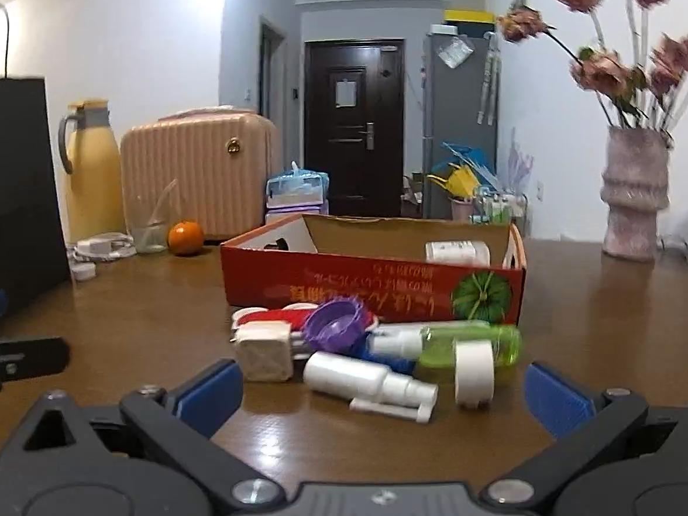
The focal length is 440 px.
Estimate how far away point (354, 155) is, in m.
4.917
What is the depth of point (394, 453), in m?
0.252
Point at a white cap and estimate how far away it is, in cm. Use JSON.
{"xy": [474, 373], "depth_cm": 28.5}
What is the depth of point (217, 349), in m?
0.378
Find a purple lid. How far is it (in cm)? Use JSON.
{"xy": [335, 322], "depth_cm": 34.7}
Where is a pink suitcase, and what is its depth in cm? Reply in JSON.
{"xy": [202, 179], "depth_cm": 72.6}
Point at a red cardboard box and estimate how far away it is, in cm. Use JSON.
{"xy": [372, 284], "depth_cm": 43.7}
